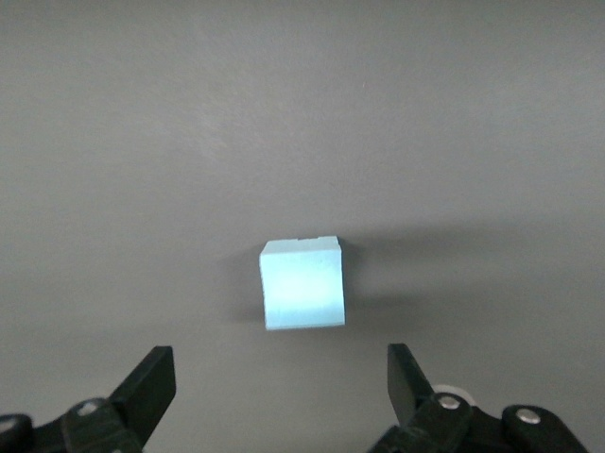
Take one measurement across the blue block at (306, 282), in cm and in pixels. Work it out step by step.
Actual size ≈ 6.1 cm
Edge pixels: (261, 286), (343, 280)
Size in the image = √((343 − 261)² + (286 − 280)²) = 82 px
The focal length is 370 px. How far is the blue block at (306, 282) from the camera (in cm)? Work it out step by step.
Depth = focal length × actual size / size in the image = 370 × 6.1 / 82 = 27.5 cm
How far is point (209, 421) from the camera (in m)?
0.351
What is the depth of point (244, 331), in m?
0.338
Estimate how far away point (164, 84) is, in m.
0.308
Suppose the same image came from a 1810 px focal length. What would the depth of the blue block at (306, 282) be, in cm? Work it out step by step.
Depth = focal length × actual size / size in the image = 1810 × 6.1 / 82 = 134.6 cm
